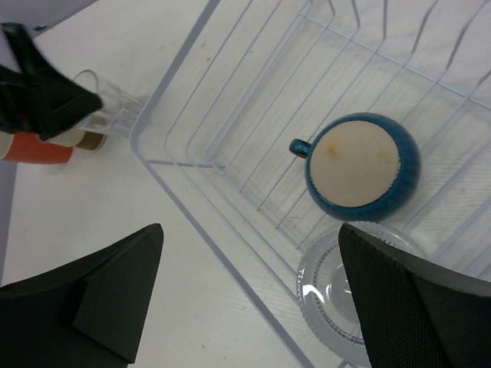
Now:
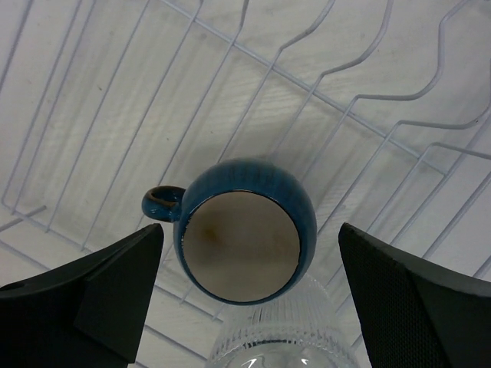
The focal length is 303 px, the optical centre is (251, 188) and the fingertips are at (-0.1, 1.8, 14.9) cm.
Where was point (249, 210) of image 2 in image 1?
[362, 133]
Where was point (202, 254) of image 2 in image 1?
[323, 164]
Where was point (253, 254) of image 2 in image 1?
[360, 168]
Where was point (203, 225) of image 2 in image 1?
[328, 145]
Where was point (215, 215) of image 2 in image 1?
[337, 136]
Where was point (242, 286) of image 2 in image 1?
[348, 193]
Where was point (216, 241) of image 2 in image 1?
[335, 156]
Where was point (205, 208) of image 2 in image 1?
[331, 133]
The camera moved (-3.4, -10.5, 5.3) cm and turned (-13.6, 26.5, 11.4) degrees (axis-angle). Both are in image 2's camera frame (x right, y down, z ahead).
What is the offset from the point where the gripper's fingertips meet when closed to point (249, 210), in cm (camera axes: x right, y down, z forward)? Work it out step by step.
In image 1: (362, 133)
Lens distortion: small
Corrected for the turn = (362, 133) rotated by (13.6, -26.5, -11.4) degrees = (199, 50)
Parallax in y = 50 − 210 = -160 px
Pixels from centre = 50 − 188 = -138 px
Depth = (focal length × move down − pixels from centre × move ahead) / parallax = (303 × (-10.5) − (-138) × 5.3) / (-160) = (-3181.5 − (-731.4)) / (-160) = -2450.1 / (-160) = 15.3 cm
Right of the camera = (x − centre x) × depth / focal length = (249 − 251) × 15.3 / 303 = -0.1 cm
Down from the camera = (y − centre y) × depth / focal length = (210 − 188) × 15.3 / 303 = 1.1 cm
Offset = (right, down, depth) − fingertips = (-0.1, 1.1, 15.3) − (-0.1, 1.8, 14.9) = (0.0, -0.7, 0.4) cm
If I closed now, would that point be between the fingertips? maybe
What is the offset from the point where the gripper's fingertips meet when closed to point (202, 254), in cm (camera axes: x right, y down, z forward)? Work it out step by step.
In image 1: (323, 164)
Lens distortion: small
Corrected for the turn = (323, 164) rotated by (13.6, -26.5, -11.4) degrees = (166, 88)
Parallax in y = 88 − 254 = -166 px
Pixels from centre = 88 − 188 = -100 px
Depth = (focal length × move down − pixels from centre × move ahead) / parallax = (303 × (-10.5) − (-100) × 5.3) / (-166) = (-3181.5 − (-530)) / (-166) = -2651.5 / (-166) = 16.0 cm
Right of the camera = (x − centre x) × depth / focal length = (202 − 251) × 16.0 / 303 = -2.6 cm
Down from the camera = (y − centre y) × depth / focal length = (254 − 188) × 16.0 / 303 = 3.5 cm
Offset = (right, down, depth) − fingertips = (-2.6, 3.5, 16.0) − (-0.1, 1.8, 14.9) = (-2.5, 1.7, 1.1) cm
If I closed now, would that point be between the fingertips? no
